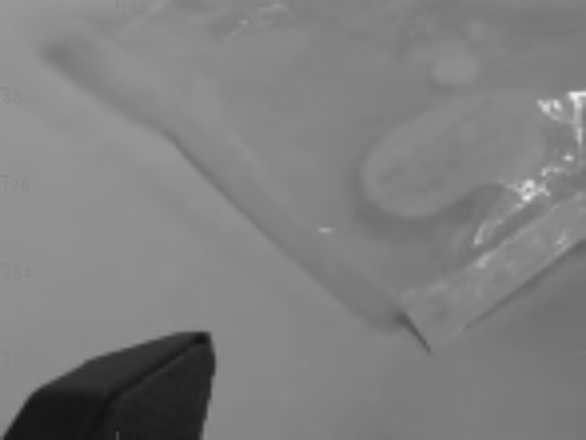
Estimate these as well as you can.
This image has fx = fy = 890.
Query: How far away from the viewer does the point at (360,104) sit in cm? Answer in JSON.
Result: {"estimate_cm": 22.3}
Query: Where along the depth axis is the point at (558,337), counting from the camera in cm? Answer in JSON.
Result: {"estimate_cm": 17.4}
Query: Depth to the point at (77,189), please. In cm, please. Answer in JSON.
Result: {"estimate_cm": 21.3}
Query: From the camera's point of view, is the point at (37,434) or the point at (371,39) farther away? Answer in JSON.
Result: {"estimate": "point at (371,39)"}
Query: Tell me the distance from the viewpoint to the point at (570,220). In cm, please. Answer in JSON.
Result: {"estimate_cm": 18.9}
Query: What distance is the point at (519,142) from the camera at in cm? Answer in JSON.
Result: {"estimate_cm": 21.0}
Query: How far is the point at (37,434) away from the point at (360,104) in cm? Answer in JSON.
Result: {"estimate_cm": 16.1}
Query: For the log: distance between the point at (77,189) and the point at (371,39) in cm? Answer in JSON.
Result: {"estimate_cm": 8.4}
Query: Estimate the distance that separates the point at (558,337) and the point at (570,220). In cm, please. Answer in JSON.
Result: {"estimate_cm": 2.9}
